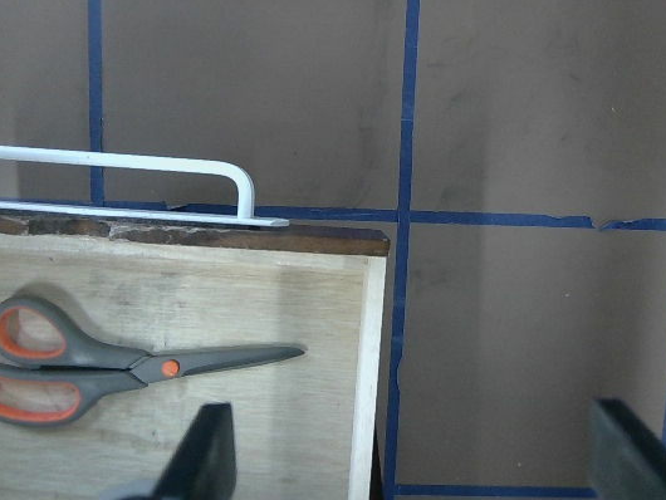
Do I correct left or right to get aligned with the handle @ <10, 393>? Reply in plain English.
With the gripper as reference, the handle @ <10, 393> sits to the left.
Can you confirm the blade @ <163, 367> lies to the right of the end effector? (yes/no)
No
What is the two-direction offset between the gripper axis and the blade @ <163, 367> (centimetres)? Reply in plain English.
To line the gripper up with the blade @ <163, 367> in its own frame, it should move 13.3 centimetres left and 6.1 centimetres down.
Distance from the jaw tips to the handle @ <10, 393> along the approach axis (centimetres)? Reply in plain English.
Counting only the direction the gripper points, the handle @ <10, 393> is ahead of the jaw tips by 19.0 centimetres.
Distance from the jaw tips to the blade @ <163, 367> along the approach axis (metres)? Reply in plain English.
The along-axis distance from the fingertips to the blade @ <163, 367> works out to 0.188 metres.
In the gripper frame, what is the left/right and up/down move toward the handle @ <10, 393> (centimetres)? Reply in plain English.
The in-plane displacement from the gripper axis to the handle @ <10, 393> amounts to 22.9 centimetres left and 7.9 centimetres down.
